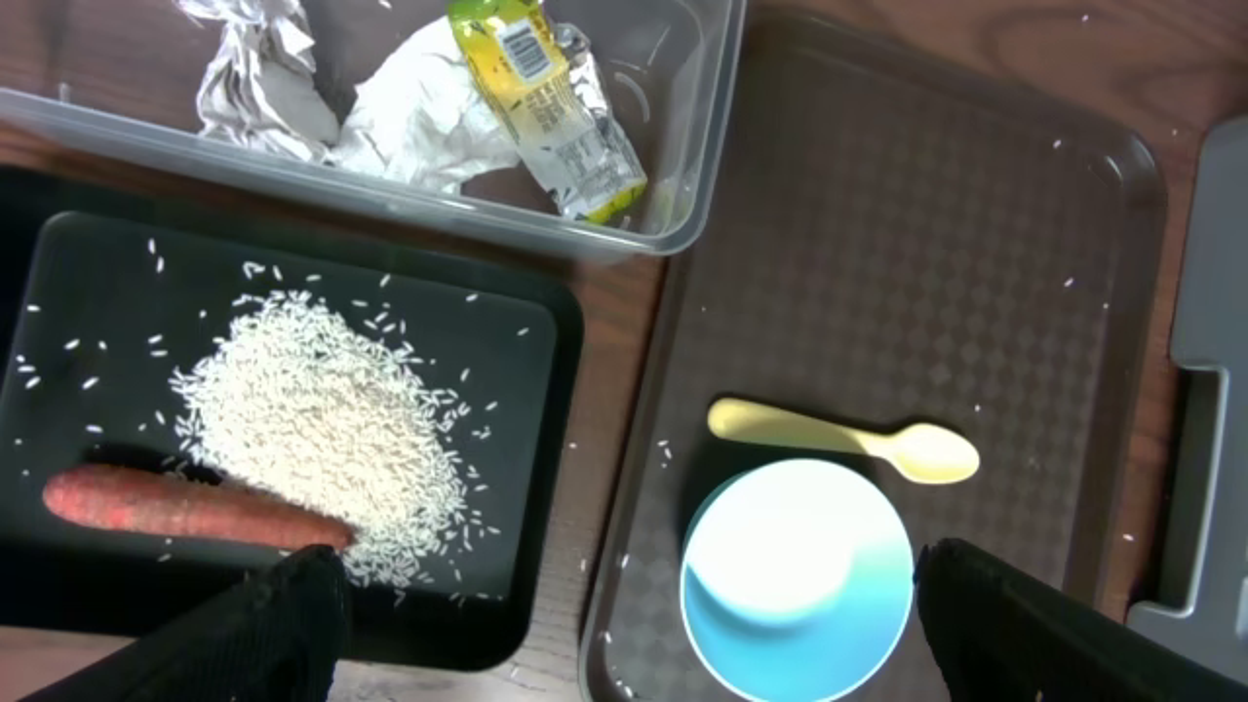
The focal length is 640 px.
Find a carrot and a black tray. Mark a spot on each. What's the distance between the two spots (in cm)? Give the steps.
Carrot: at (110, 498), depth ≈ 28.0 cm
Black tray: at (88, 584), depth ≈ 29.5 cm
Difference across the image ≈ 4.9 cm
Depth difference = 29.5 − 28.0 = 1.5 cm
Straight-line distance = √(difference across the image² + depth difference²) = √(4.9² + 1.5²) = 5.1 cm
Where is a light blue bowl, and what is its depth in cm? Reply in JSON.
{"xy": [800, 562], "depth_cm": 34.9}
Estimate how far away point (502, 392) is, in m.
0.332
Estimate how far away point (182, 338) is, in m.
0.306
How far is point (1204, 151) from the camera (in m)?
0.414
